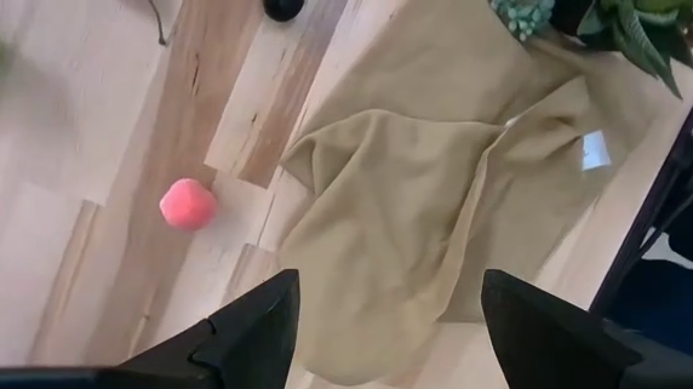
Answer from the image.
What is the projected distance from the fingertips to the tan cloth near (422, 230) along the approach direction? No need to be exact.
167mm
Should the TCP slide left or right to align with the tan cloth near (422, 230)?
right
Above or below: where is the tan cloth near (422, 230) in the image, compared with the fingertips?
above
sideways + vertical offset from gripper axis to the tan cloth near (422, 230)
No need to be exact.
right by 31mm and down by 47mm
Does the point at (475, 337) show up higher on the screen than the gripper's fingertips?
no
